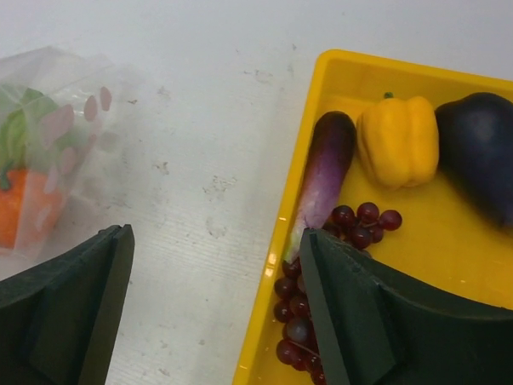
If a tool sweeps the dark eggplant @ 487,148 rightward in the camera image, does the dark eggplant @ 487,148 get closer to the slim purple eggplant @ 332,148? Format: JSON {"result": "no"}
Which image direction, right or left, takes a centred tool toward the dark eggplant @ 487,148? Format: JSON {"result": "right"}
With the camera held level facing north, which way from centre lies the yellow pepper @ 396,131, west or east? Format: JSON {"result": "east"}
If the slim purple eggplant @ 332,148 slid straight away from the gripper, which way would it move across this image, left or right? Format: JSON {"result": "right"}
